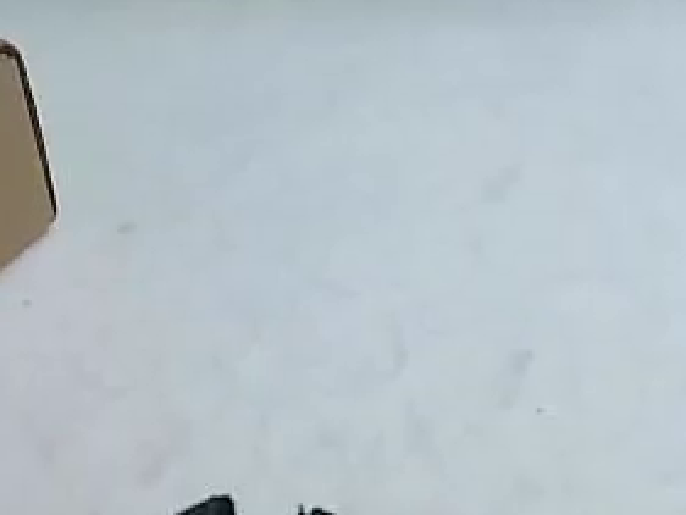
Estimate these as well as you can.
1. From the viewpoint of this shot, is the surface at (347, 108) under 57 centimetres away?
yes
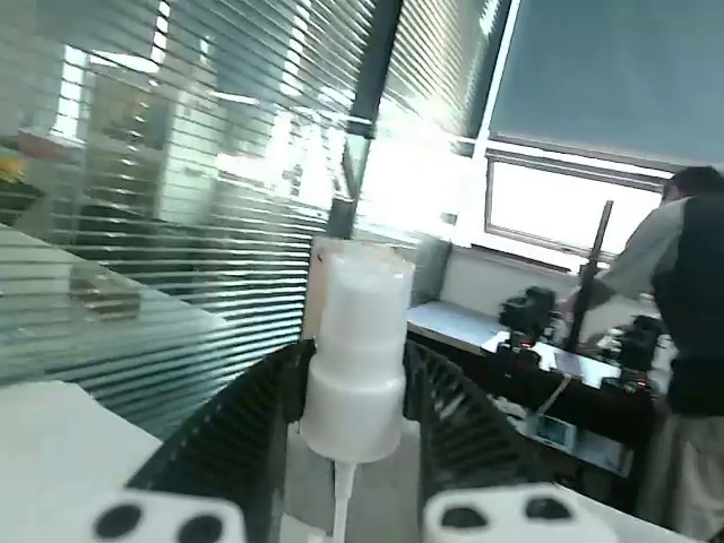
2. From the viewpoint of this shot, is the surface at (523, 499) under 20 centimetres away?
yes
